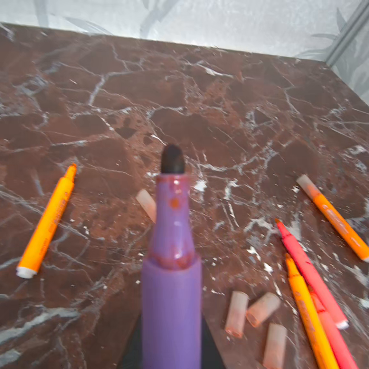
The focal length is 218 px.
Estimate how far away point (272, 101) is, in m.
0.463
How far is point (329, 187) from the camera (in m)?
0.357
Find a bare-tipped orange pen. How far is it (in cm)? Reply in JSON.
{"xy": [47, 223], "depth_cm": 21.0}
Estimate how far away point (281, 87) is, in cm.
50.9
